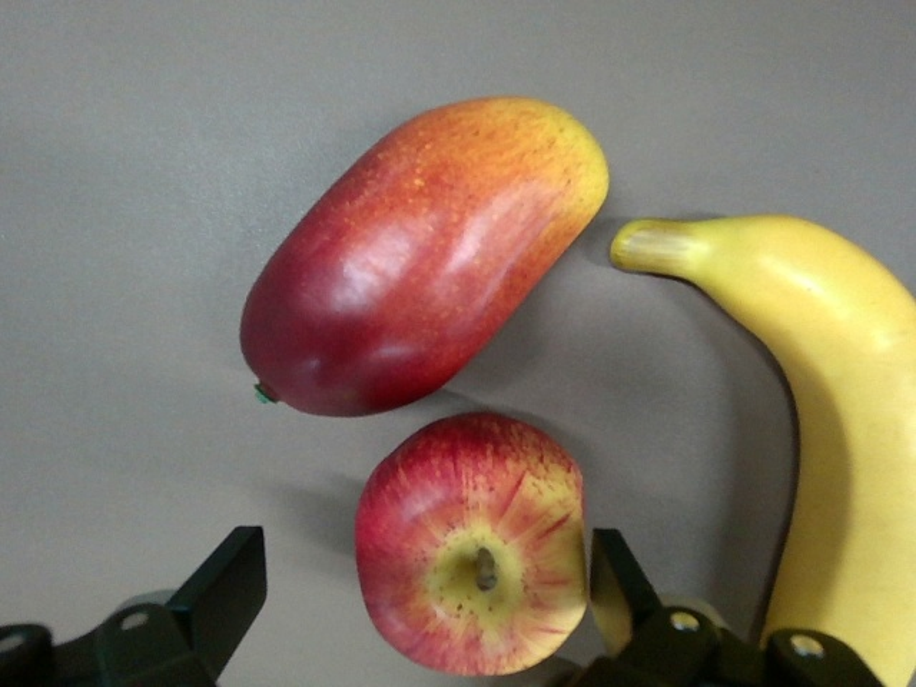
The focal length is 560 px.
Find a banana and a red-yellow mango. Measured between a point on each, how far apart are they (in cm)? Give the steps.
Banana: at (843, 431), depth: about 16.8 cm
Red-yellow mango: at (417, 258), depth: about 14.5 cm
Offset in the image plane: about 13.7 cm
Depth offset = 16.8 - 14.5 = 2.3 cm
Total distance = sqrt(offset in the image plane^2 + depth offset^2) = sqrt(13.7^2 + 2.3^2) = 13.9 cm
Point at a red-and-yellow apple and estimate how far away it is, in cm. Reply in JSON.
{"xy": [473, 566], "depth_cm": 14.5}
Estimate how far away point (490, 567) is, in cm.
14.4
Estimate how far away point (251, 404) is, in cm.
20.7
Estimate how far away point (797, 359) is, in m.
0.17
